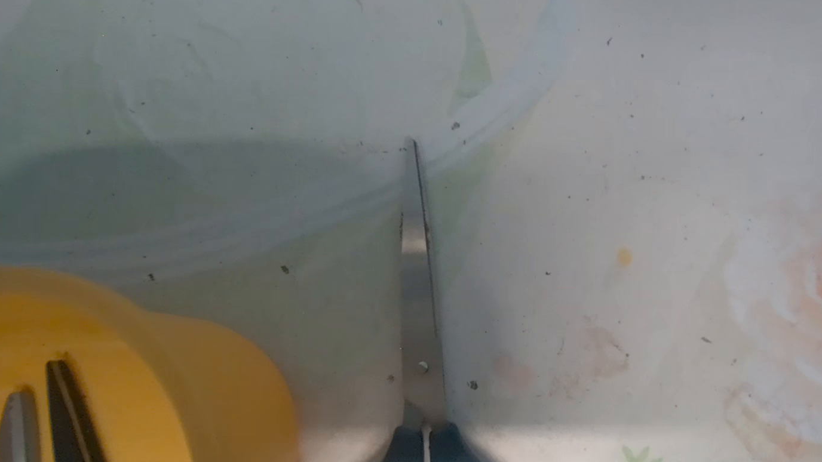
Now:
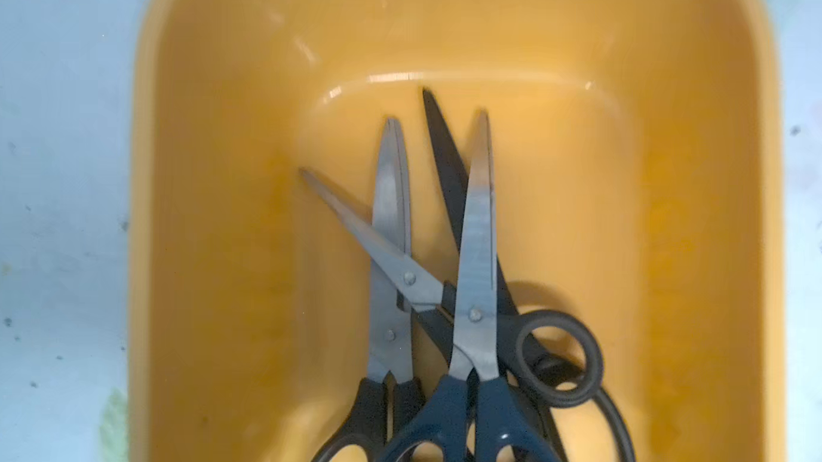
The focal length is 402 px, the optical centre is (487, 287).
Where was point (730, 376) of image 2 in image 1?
out of view
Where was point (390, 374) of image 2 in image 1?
out of view
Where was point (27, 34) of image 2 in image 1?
out of view
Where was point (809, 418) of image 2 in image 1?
out of view
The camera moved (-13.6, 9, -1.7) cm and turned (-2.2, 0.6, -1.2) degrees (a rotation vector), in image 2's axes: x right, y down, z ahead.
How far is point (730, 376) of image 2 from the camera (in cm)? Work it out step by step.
Same point in image 1: out of view, so can't triangulate
Depth by eye ≈ 11.4 cm
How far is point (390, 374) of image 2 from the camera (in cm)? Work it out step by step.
Same point in image 1: out of view, so can't triangulate
Depth by eye ≈ 15.9 cm
